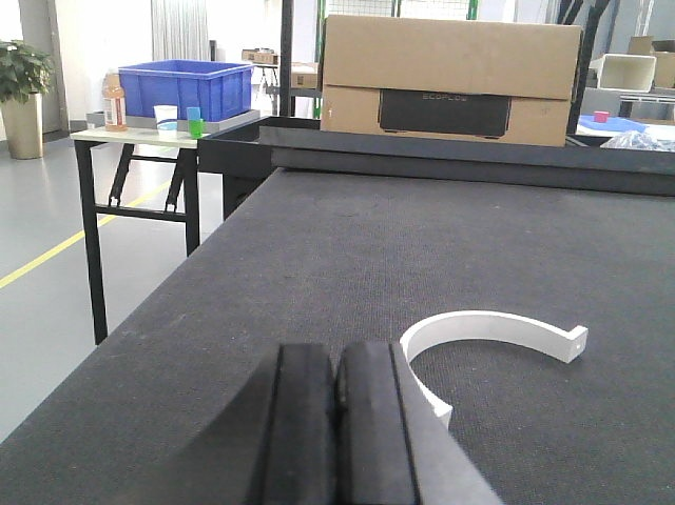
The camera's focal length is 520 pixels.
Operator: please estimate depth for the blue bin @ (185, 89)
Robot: 1609 mm
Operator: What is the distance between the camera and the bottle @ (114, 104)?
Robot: 1543 mm
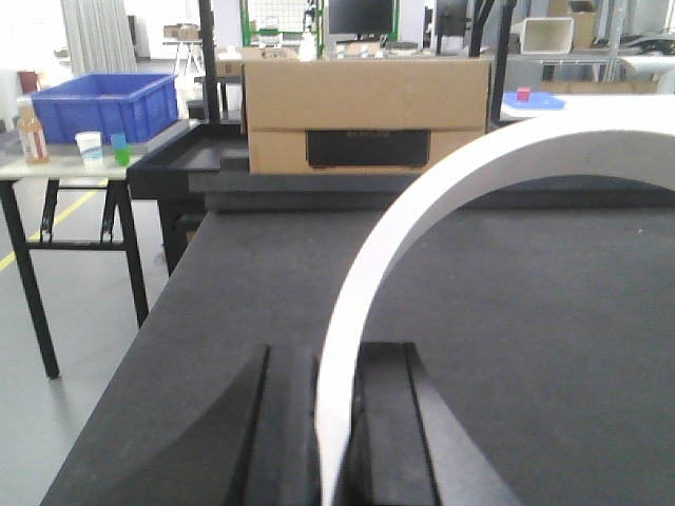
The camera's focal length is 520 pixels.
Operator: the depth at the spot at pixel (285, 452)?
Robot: 73 mm
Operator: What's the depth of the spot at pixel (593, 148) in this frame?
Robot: 128 mm
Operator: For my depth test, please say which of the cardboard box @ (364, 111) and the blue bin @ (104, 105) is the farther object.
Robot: the blue bin
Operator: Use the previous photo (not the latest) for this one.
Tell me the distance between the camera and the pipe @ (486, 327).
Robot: 449 mm
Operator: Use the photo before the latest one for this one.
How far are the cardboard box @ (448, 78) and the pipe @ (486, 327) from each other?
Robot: 643 mm
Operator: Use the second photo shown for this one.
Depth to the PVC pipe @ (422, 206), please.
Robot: 113 mm
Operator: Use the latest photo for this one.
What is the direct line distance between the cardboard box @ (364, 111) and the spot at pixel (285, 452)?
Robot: 961 mm
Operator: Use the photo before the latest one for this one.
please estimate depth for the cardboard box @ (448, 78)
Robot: 973 mm
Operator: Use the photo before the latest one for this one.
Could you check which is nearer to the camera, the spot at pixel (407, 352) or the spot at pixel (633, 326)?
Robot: the spot at pixel (407, 352)
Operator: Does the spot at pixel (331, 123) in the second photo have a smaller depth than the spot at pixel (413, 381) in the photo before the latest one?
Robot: no
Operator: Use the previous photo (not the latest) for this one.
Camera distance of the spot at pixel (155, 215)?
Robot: 1565 mm
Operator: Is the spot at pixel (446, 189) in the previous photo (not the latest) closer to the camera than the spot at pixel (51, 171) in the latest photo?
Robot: yes
